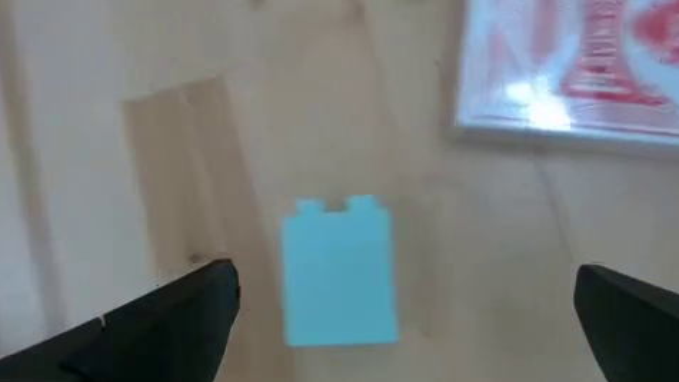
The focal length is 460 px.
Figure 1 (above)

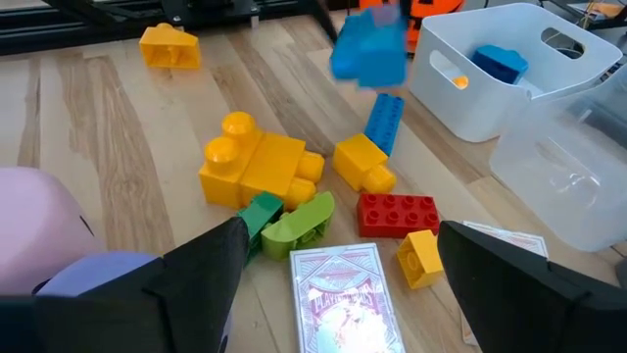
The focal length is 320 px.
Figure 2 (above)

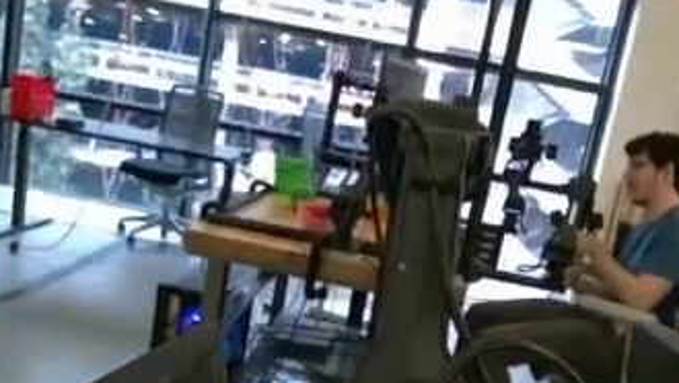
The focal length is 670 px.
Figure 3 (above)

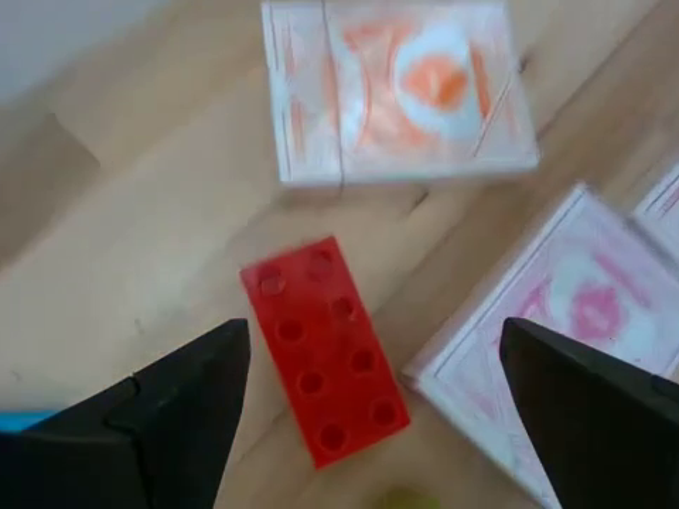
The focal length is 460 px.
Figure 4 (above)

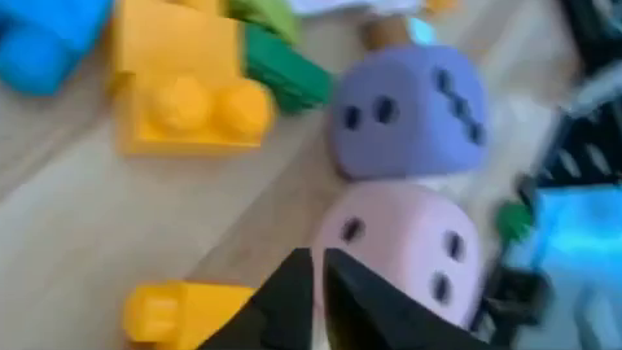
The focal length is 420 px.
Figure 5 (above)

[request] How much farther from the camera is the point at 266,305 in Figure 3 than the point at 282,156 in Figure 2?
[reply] 273.3 centimeters
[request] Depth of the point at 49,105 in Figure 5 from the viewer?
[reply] 19.0 centimeters
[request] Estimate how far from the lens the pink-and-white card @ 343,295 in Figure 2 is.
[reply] 21.6 centimeters
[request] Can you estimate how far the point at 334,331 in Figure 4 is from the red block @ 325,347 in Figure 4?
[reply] 0.5 centimeters
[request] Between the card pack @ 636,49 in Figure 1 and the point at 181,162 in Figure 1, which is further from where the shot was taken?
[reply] the point at 181,162 in Figure 1
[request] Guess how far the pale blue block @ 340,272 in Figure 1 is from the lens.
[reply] 13.8 centimeters
